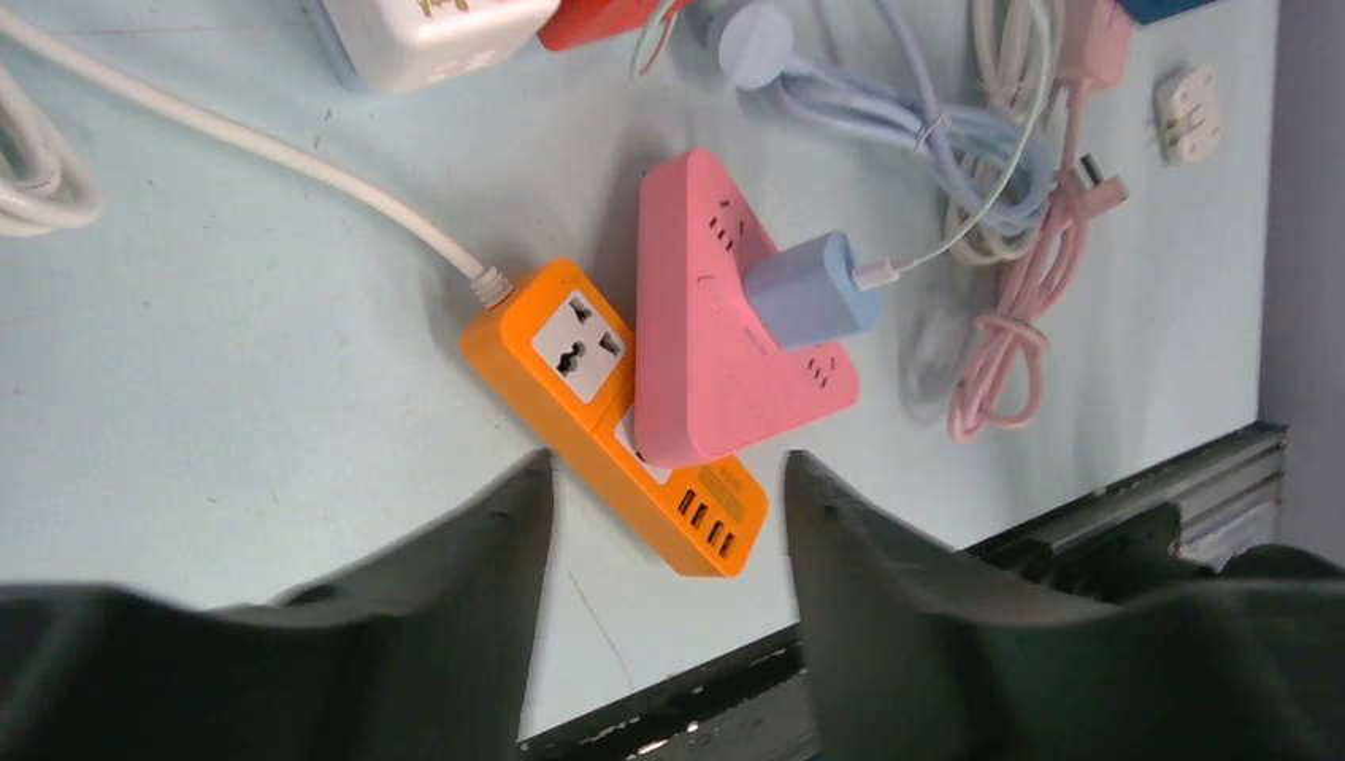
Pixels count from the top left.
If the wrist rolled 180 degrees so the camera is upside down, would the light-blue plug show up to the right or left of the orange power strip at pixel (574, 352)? left
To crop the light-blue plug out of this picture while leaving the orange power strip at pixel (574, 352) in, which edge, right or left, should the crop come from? right
